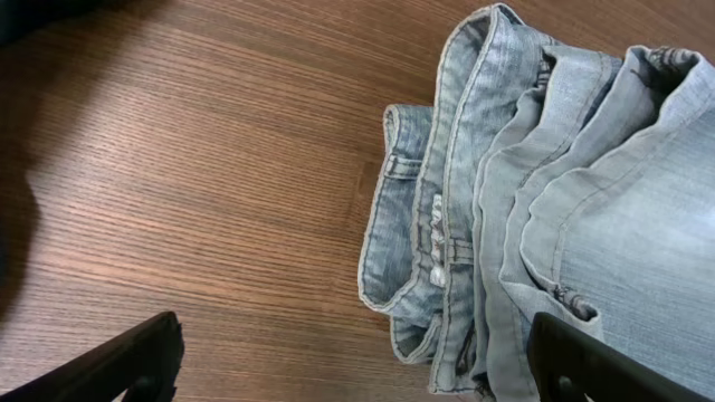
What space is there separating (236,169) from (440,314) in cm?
13.4

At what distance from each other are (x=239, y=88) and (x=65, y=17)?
0.084 metres

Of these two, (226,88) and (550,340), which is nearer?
(550,340)

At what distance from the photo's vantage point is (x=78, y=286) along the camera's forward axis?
0.585ft

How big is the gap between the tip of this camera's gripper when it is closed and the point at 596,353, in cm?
5.4

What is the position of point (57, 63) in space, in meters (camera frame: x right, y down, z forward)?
(-0.146, -0.068, 0.174)

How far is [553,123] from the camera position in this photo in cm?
17.7

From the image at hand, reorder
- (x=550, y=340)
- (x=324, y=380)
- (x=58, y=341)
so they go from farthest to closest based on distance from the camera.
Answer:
(x=324, y=380)
(x=58, y=341)
(x=550, y=340)

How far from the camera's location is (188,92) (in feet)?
0.629

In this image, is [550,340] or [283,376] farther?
[283,376]

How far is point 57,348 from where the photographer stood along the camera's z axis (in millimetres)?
176

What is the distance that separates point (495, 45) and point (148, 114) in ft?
0.585

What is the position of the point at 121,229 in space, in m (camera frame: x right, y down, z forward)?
(-0.121, 0.014, 0.183)

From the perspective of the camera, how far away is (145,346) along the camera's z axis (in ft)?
0.258

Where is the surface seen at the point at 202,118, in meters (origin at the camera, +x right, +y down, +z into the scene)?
(-0.084, -0.045, 0.194)

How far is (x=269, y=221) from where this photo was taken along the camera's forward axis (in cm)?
20.5

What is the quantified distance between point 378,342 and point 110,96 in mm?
202

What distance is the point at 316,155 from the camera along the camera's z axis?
21.2cm

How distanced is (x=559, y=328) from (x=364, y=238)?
136 mm

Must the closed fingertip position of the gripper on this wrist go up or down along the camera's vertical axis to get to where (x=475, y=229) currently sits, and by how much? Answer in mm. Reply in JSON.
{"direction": "up", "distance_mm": 19}

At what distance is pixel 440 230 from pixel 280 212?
0.089 meters

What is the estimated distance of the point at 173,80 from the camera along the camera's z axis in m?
0.189

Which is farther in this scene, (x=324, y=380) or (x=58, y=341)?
(x=324, y=380)

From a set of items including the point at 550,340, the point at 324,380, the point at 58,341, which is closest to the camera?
the point at 550,340

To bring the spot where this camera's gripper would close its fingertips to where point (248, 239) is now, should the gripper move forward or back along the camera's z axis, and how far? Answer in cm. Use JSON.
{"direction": "forward", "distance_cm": 10.7}

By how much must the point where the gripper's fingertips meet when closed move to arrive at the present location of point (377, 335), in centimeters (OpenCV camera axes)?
(1.2, 4.9, 13.0)

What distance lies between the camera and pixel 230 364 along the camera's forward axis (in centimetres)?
20.0
